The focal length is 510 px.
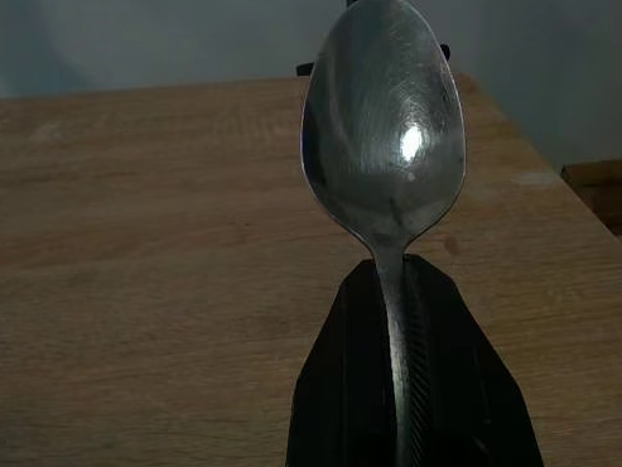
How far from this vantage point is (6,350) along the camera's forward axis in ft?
0.701

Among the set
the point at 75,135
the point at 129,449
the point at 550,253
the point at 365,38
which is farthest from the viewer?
the point at 75,135

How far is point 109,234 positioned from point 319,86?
0.188m

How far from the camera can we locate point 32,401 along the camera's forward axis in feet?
0.639

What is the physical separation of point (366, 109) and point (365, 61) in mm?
14

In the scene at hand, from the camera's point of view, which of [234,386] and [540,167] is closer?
[234,386]

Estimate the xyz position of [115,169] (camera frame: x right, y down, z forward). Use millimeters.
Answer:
(-127, -42, 334)

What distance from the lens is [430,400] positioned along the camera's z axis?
68 mm

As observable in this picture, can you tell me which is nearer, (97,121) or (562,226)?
(562,226)

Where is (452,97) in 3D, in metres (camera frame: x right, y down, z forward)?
(0.036, -0.035, 0.128)

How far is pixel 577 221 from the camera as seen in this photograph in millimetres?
271

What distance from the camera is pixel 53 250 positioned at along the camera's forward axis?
10.47 inches

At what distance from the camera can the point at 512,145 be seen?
1.132 feet

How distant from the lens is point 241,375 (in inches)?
7.91

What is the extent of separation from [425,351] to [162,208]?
0.807ft

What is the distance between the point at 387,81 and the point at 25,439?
171mm

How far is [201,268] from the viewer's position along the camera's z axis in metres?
0.253

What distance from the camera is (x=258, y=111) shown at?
40.2cm

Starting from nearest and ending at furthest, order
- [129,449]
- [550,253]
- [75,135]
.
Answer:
[129,449] → [550,253] → [75,135]

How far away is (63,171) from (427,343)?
0.318 m

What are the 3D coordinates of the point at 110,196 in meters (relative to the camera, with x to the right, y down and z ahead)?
(-0.120, -0.022, 0.309)

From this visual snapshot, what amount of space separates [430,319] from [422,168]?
0.049 metres

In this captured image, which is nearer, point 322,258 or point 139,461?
point 139,461
